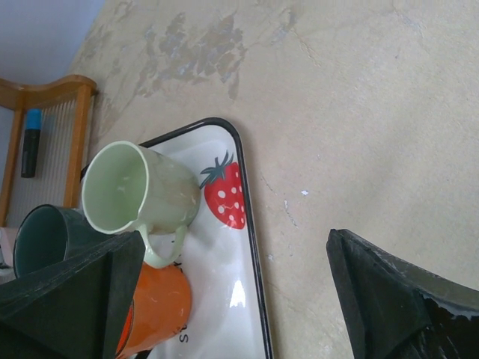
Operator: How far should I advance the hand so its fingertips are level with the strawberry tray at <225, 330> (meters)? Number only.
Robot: 0.023
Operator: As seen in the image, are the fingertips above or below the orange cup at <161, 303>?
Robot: Above.
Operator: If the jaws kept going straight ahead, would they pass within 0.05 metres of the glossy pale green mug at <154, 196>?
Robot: No.
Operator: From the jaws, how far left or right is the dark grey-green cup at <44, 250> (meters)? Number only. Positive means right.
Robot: -0.232
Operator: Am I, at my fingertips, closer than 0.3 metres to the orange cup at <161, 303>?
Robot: Yes.
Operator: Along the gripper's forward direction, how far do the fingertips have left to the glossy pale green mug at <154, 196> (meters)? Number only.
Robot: 0.102
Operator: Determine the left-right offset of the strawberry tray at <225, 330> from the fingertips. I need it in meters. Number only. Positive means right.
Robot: -0.019
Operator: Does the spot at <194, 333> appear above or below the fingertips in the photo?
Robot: Below.
